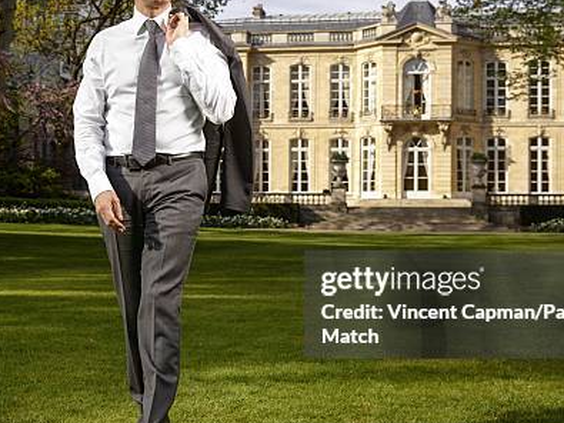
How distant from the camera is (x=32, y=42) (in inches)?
1262

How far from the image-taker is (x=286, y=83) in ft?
162

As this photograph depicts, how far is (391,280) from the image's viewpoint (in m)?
5.90

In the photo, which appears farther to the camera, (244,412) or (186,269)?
(244,412)

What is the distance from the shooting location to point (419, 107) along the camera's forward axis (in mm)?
46843

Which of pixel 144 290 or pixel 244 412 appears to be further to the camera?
pixel 244 412

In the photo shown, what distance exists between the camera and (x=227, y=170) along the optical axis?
13.1 feet

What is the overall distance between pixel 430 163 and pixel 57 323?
39331 millimetres

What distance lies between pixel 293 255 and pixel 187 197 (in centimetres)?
1458

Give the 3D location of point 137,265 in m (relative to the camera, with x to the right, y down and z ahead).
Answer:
(-0.49, 0.18, 3.88)

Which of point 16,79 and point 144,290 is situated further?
point 16,79

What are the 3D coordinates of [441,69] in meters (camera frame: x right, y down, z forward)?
(6.41, -5.71, 46.57)

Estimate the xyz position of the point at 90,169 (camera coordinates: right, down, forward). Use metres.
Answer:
(-0.62, -0.14, 3.73)

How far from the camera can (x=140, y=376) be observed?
399cm

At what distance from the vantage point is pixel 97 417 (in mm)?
4838

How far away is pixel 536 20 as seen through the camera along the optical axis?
23.2 metres

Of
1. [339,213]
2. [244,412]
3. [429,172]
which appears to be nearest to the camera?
[244,412]

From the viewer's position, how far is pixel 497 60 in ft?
157

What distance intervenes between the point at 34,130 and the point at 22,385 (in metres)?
26.7

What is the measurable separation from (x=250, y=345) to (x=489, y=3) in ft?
58.3

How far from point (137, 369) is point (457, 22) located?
43.8 metres

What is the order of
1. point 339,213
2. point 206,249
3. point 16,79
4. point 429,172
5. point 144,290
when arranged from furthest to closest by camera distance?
point 429,172
point 339,213
point 16,79
point 206,249
point 144,290

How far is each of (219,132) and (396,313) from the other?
2.71 meters
